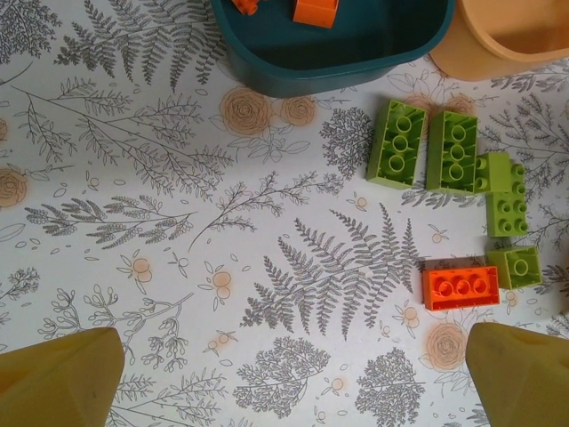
What's the depth of the point at x=460, y=286 in this frame? I need it in meters. Leave out the unit. 0.285
Tell me which of the point at x=382, y=280 and the point at x=119, y=280 is more distant from the lens. point at x=382, y=280
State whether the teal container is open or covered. The teal container is open at the top.
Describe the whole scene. Several green toy bricks and an orange one lie on a white surface printed with ferns, leaves and peach flowers. A teal container holding orange pieces and a peach-coloured container sit along the top edge. Two yellowish gripper fingers show at the lower left and right.
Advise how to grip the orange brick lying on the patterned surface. Pinch its opposite long sides.
distance from the point at x=119, y=280 to the point at x=201, y=335? I need it in meters. Leave out the unit. 0.070
How much distance lies between the point at x=367, y=187 and the point at x=460, y=286, point to point? I need it in meters. Leave out the unit. 0.114
